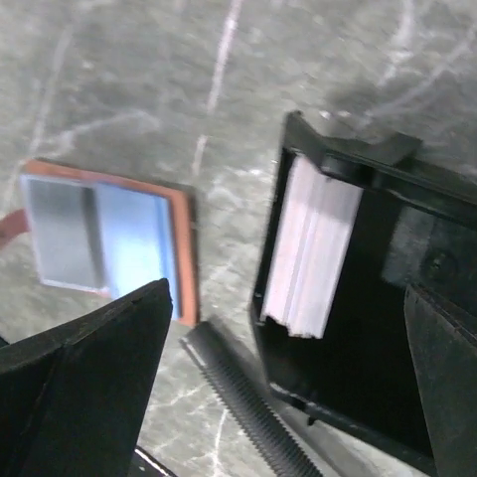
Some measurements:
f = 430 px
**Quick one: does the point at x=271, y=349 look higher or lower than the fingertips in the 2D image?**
lower

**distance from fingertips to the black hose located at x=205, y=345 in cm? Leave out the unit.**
17.7

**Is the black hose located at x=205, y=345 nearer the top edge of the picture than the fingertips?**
no

